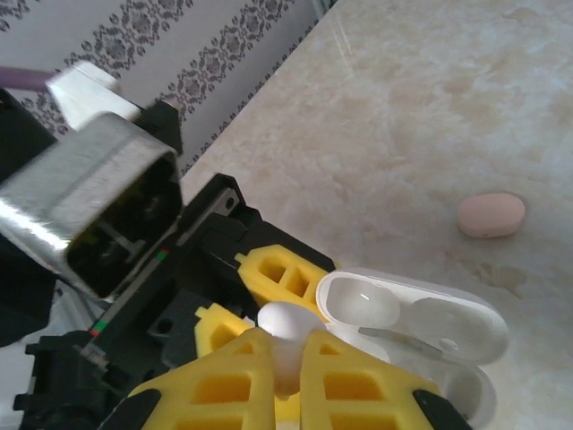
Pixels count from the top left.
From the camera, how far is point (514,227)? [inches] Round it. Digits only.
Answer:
13
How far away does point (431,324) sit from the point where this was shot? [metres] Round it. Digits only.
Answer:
0.11
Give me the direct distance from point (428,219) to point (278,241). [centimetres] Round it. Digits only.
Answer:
30
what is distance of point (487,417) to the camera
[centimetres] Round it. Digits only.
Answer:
10
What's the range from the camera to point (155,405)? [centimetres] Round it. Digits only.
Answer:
6
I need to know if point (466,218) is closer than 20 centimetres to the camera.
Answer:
no
